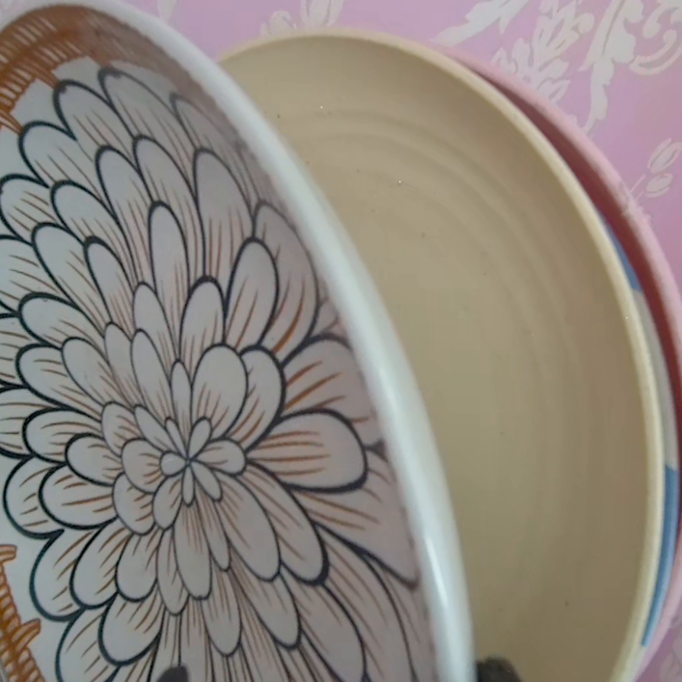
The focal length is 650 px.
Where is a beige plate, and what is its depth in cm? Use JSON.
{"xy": [457, 200], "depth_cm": 14.5}
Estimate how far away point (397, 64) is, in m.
0.149
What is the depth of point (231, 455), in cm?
15.1
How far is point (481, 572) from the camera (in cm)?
13.9
